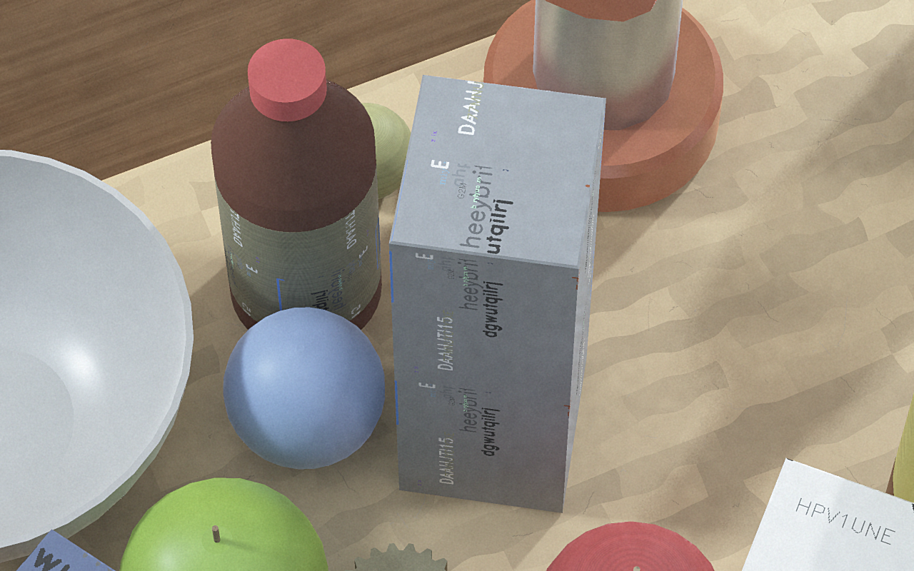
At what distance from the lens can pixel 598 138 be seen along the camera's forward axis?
1053 millimetres

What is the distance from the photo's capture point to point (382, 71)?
1.917m

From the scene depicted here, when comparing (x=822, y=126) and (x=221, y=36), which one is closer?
(x=822, y=126)

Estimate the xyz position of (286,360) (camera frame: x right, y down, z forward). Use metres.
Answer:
(-0.068, 0.030, 1.155)

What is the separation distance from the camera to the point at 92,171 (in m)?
1.867

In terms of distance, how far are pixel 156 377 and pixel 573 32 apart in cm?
22.4

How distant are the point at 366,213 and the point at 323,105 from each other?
0.204ft

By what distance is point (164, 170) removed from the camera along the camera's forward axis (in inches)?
50.43

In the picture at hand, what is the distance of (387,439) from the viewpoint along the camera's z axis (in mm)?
1211

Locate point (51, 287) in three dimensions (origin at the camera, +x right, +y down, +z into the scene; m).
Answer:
(-0.173, 0.001, 1.228)

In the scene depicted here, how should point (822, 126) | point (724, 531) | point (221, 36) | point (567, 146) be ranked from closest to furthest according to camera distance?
point (567, 146) < point (724, 531) < point (822, 126) < point (221, 36)

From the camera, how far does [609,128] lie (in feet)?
4.094

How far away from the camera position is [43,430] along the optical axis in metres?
1.209

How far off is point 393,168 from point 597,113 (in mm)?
202

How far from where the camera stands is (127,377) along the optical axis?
1207 mm

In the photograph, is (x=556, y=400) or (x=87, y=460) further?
(x=87, y=460)

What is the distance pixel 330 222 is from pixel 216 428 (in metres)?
0.118
